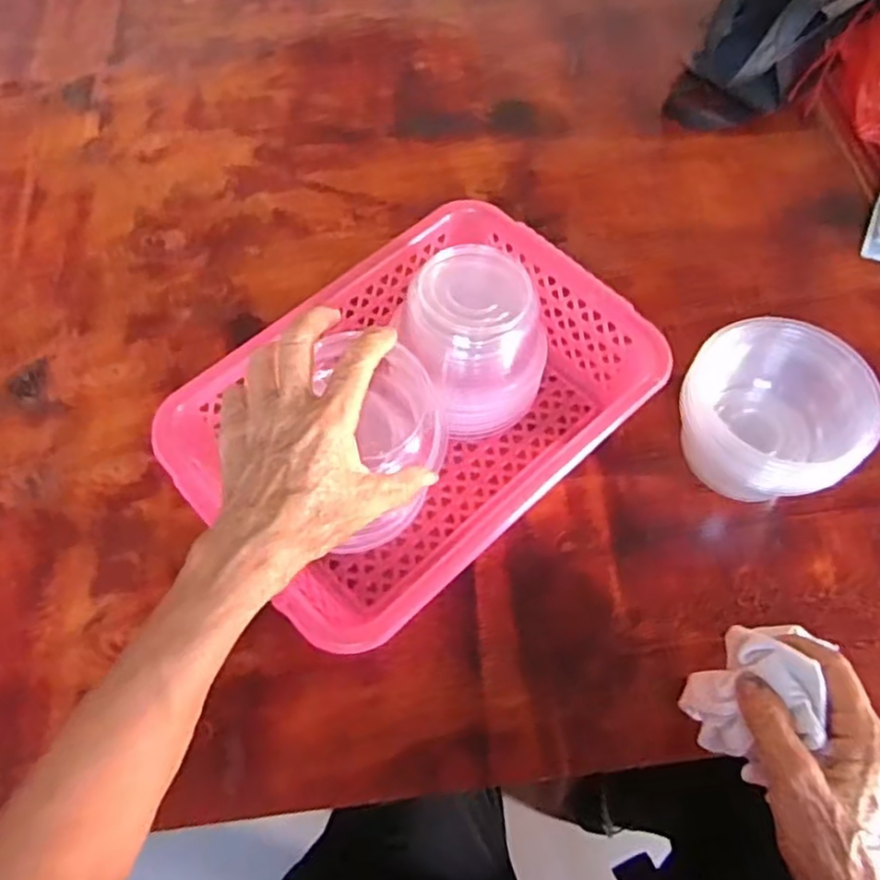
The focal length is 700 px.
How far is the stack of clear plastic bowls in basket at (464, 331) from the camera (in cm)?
51.3
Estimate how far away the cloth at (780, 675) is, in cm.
39.2
